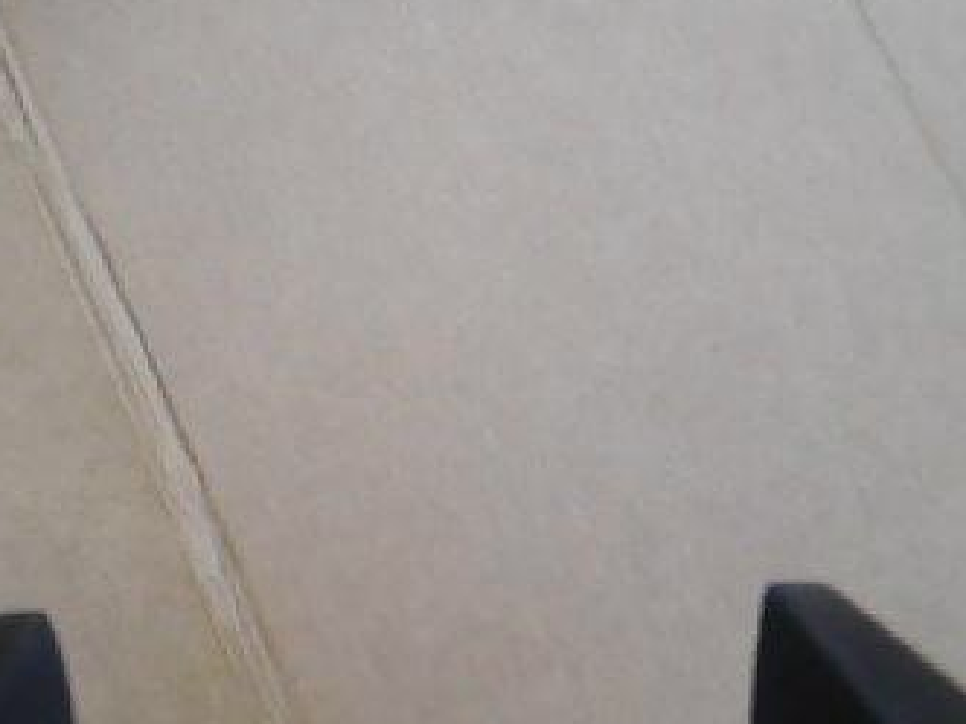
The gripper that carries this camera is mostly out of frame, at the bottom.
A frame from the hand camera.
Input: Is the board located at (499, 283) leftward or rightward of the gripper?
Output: Easy: right.
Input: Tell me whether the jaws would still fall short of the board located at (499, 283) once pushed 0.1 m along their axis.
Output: Yes.
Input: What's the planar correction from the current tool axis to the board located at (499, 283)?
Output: It's 0.021 m to the right and 0.027 m down.
